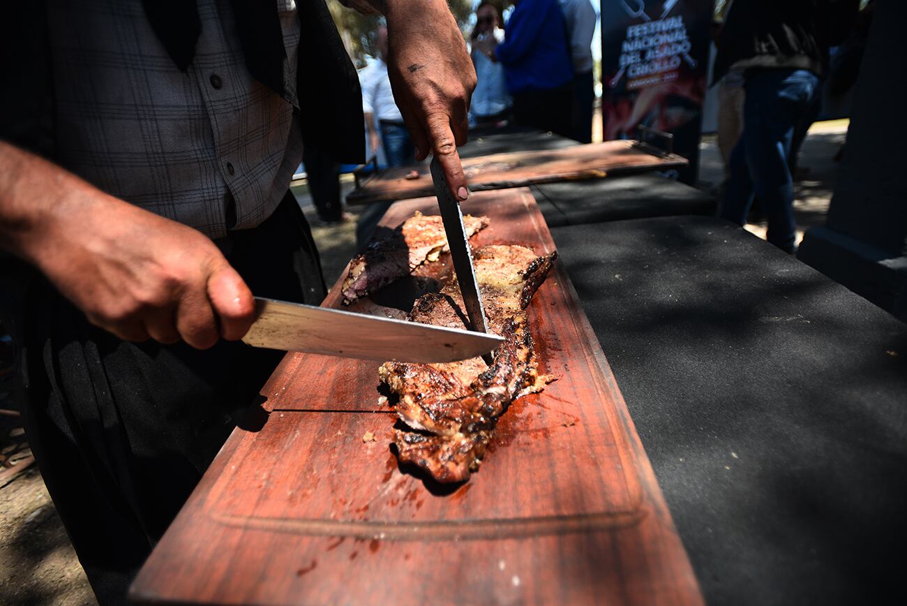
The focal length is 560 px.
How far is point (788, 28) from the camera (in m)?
1.057
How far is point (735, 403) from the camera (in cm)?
51.0
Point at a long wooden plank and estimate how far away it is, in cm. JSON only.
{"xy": [520, 170], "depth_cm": 113.3}
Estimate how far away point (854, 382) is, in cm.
50.9
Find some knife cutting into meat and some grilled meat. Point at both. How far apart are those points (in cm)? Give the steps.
Knife cutting into meat: at (360, 335), depth ≈ 48.3 cm
Grilled meat: at (470, 382), depth ≈ 53.0 cm
Difference in the image plane ≈ 10.8 cm
Depth difference = 53.0 - 48.3 = 4.7 cm
Distance = sqrt(difference in the image plane^2 + depth difference^2) = sqrt(10.8^2 + 4.7^2) = 11.8 cm
